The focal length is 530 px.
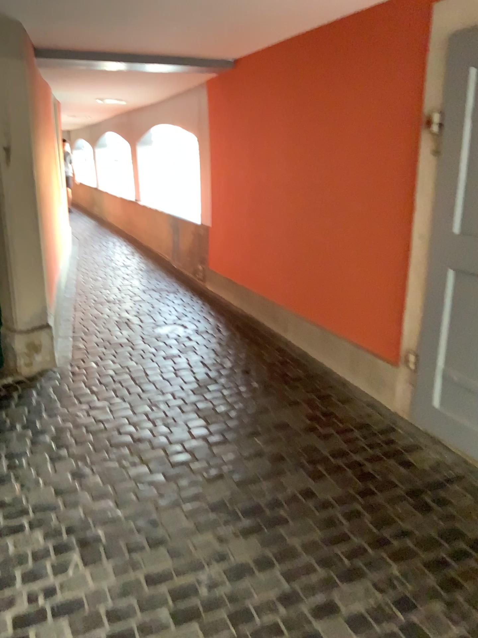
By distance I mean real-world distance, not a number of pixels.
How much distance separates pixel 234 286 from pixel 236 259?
10.3 inches

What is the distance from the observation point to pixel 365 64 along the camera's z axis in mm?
2863

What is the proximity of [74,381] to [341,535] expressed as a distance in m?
2.00

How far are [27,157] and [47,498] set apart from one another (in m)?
2.02

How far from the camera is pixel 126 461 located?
2496 mm

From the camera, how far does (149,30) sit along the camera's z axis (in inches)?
123

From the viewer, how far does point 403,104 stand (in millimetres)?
2646

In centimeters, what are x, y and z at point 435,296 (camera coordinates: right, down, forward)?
(94, -10, 255)

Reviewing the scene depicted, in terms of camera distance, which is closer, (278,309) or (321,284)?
(321,284)

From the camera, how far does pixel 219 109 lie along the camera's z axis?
15.2 feet

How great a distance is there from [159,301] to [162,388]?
1886mm

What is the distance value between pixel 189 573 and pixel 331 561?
1.68ft

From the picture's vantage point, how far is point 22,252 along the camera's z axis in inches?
128

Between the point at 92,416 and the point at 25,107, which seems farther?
the point at 25,107

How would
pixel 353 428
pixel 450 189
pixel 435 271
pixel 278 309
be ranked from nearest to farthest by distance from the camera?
1. pixel 450 189
2. pixel 435 271
3. pixel 353 428
4. pixel 278 309

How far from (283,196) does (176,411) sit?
1.80 m

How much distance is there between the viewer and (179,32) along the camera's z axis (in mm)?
3213

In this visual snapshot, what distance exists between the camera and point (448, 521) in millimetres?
2121

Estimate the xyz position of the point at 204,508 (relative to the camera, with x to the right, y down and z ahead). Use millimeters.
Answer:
(-148, 790, 2188)

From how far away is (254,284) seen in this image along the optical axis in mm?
4539

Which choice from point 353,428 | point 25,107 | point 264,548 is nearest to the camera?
point 264,548

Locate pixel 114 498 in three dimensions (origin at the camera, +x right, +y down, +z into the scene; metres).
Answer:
(-0.53, 0.77, 2.24)
